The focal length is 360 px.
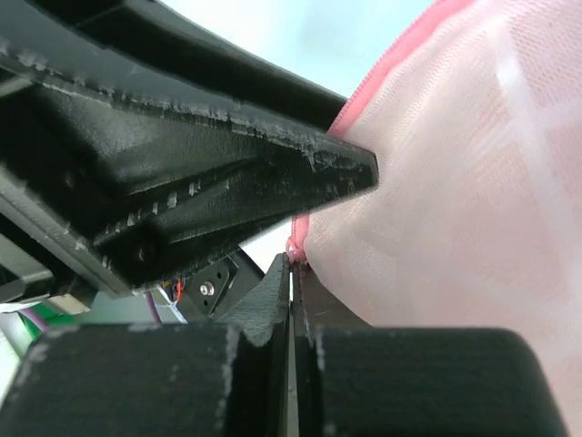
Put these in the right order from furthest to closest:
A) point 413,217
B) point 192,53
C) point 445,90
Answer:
point 413,217, point 445,90, point 192,53

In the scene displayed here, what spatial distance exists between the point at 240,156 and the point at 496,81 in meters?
0.09

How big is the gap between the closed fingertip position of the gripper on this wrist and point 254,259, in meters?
0.17

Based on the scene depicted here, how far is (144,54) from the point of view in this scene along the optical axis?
0.286 feet

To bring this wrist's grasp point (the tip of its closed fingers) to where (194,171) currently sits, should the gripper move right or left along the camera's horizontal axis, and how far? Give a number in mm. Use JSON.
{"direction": "left", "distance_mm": 29}

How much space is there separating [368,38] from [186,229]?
182mm

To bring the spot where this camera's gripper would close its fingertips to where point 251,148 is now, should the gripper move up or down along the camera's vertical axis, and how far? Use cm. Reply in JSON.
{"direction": "up", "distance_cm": 3.8}

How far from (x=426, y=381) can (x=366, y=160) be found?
0.277 feet

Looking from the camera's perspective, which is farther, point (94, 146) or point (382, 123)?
point (382, 123)

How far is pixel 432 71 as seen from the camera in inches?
4.41

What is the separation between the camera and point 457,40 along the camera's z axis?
0.353 feet

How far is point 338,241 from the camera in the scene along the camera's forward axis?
144 millimetres

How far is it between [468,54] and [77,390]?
0.13 metres

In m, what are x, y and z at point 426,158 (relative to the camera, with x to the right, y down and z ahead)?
(0.047, -0.022, 0.127)

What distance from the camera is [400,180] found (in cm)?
13.2

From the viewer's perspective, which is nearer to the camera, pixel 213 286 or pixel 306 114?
pixel 306 114

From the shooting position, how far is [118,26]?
8.5cm

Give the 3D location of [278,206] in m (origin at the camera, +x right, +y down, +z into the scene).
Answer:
(-0.005, -0.005, 0.112)

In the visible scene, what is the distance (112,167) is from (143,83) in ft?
0.09

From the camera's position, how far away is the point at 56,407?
0.03 m

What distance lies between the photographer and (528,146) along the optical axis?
0.12m

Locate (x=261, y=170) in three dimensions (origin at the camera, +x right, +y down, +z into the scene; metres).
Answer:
(-0.010, -0.015, 0.109)

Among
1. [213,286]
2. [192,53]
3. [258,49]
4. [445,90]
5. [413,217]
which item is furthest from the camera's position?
[213,286]

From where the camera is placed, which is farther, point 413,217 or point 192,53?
point 413,217

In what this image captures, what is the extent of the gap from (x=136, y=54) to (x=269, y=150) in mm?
42

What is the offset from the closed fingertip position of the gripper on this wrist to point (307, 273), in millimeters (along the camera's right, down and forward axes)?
(5, 0, -33)

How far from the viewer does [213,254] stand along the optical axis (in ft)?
0.36
